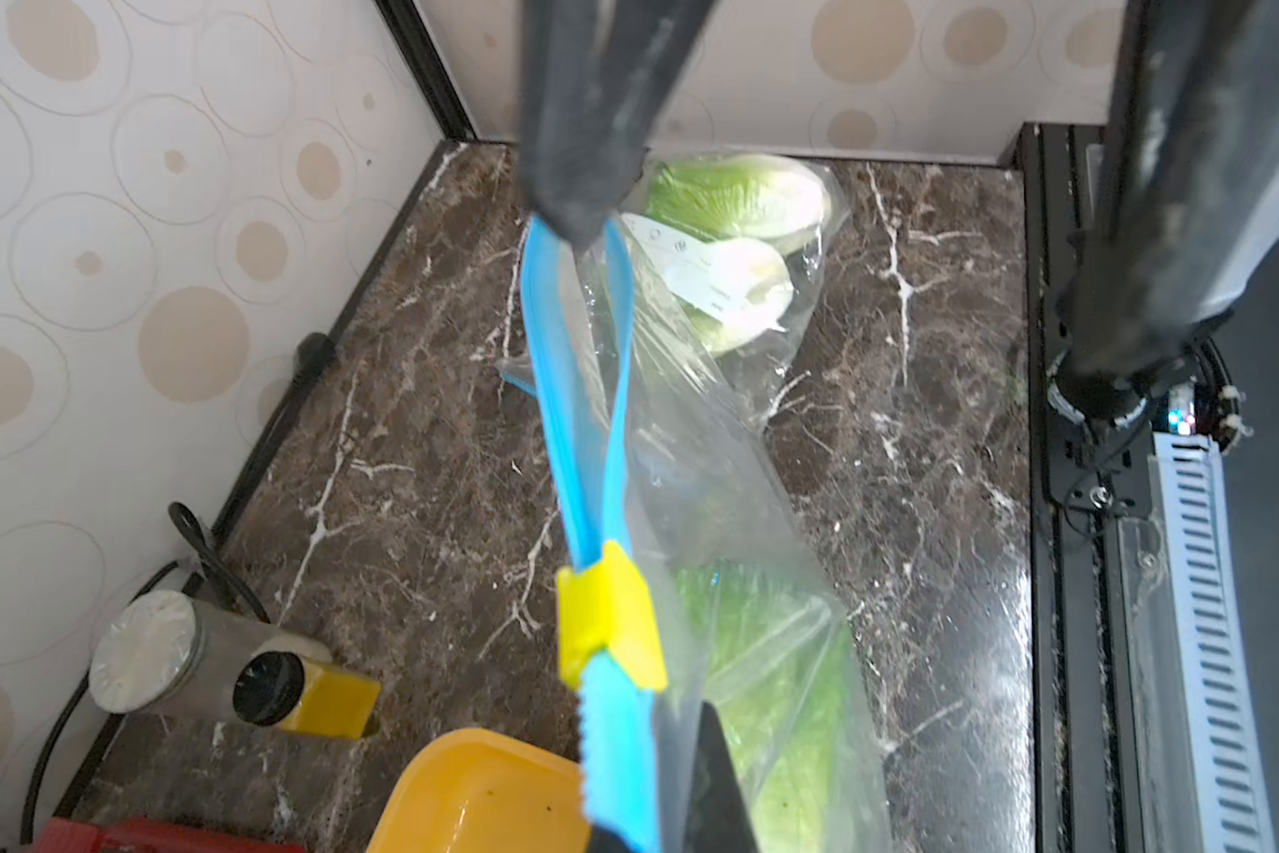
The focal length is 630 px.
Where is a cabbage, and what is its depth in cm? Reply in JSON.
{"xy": [723, 196], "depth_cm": 58.3}
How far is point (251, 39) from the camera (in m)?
0.618
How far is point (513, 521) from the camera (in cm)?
56.3
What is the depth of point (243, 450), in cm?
66.6
